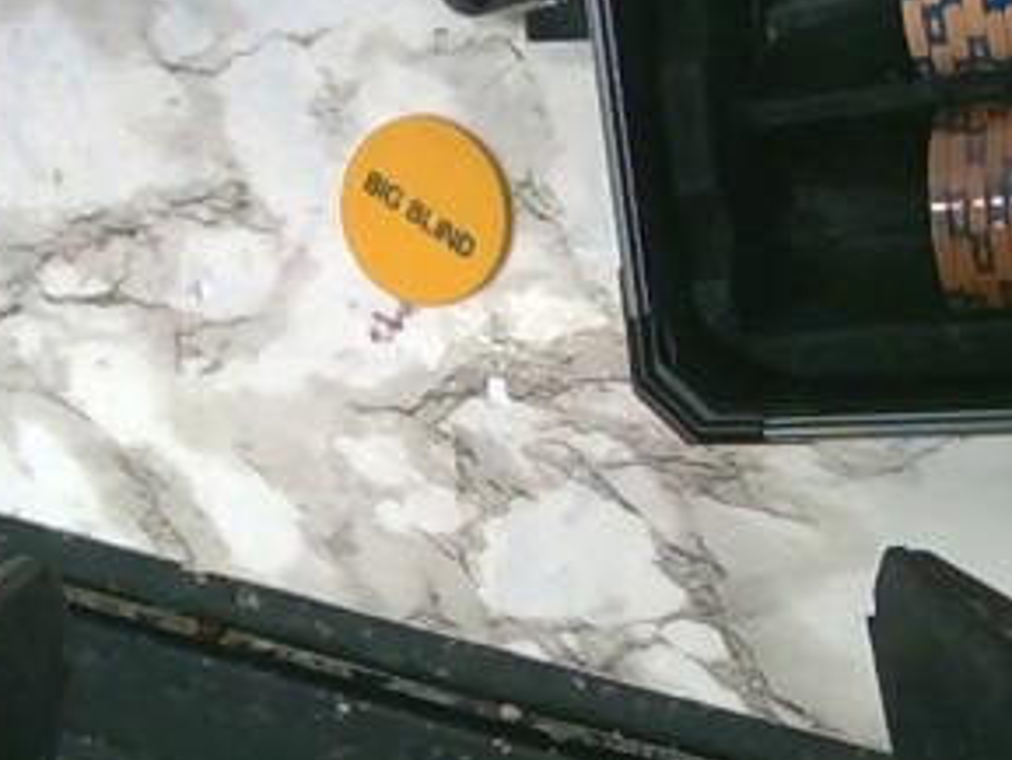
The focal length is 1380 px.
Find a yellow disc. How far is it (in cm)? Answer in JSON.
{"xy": [421, 190], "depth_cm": 34.6}
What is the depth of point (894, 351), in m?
0.269
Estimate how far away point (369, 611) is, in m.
0.390
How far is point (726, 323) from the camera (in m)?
0.279
